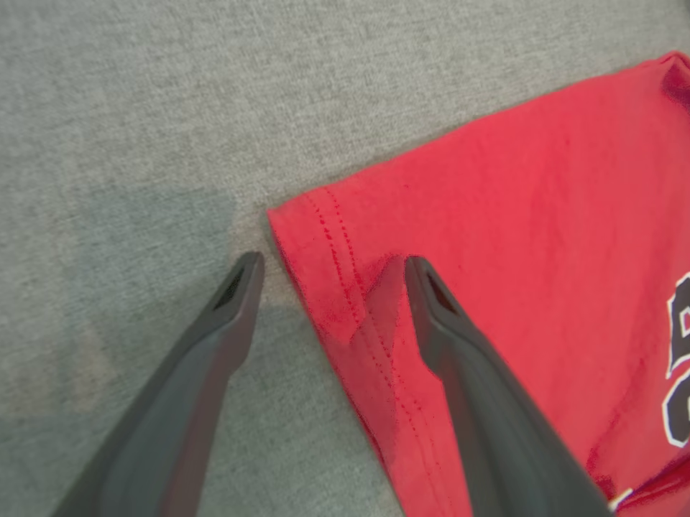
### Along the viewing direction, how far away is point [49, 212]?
8.1 cm.

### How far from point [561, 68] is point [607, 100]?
2.5 cm.

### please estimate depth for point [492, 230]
13.1 cm.

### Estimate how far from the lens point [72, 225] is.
8.3 cm.

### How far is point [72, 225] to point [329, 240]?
6.9 cm.

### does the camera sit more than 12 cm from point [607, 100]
Yes.

